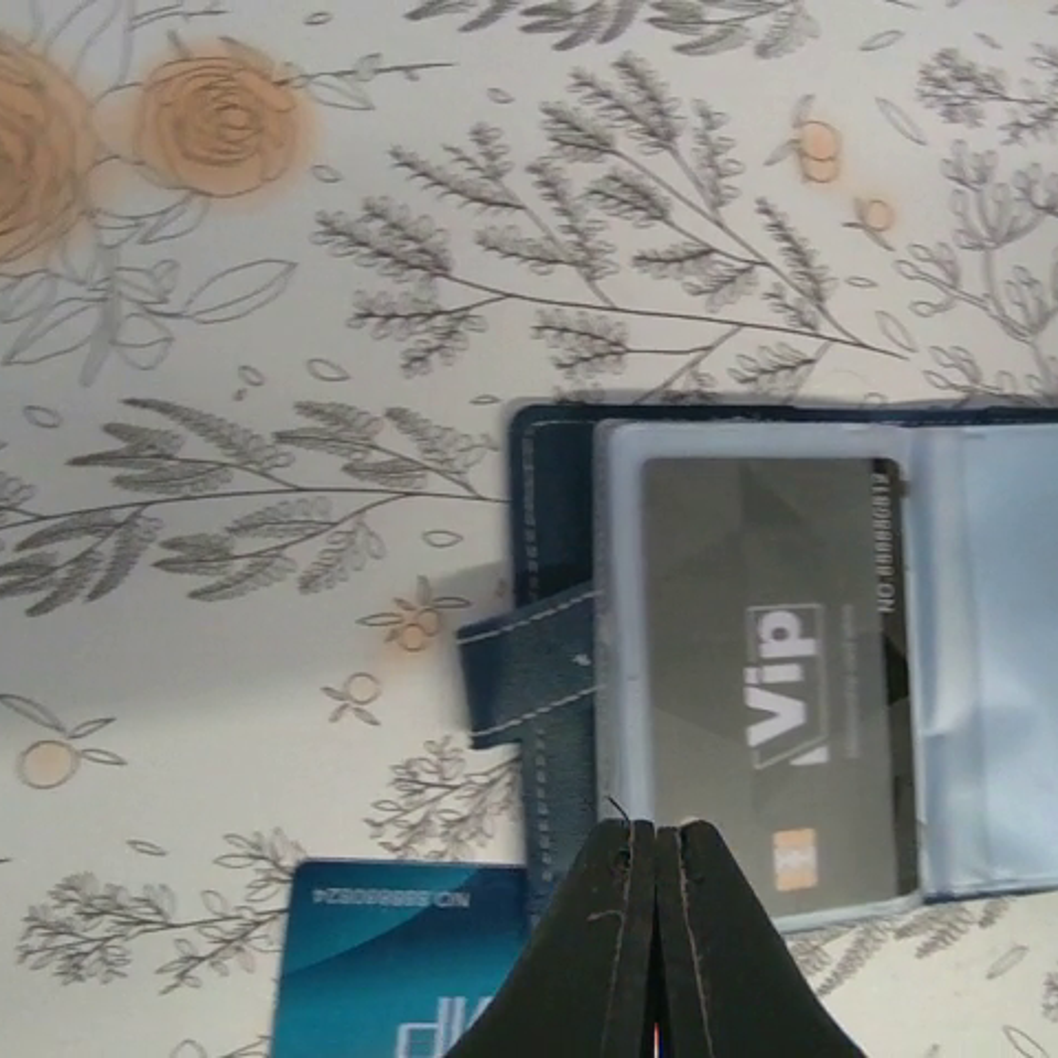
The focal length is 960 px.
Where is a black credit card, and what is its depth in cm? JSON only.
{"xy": [776, 660], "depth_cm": 17.8}
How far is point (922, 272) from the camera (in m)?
0.210
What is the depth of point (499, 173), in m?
0.186
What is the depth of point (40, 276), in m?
0.163
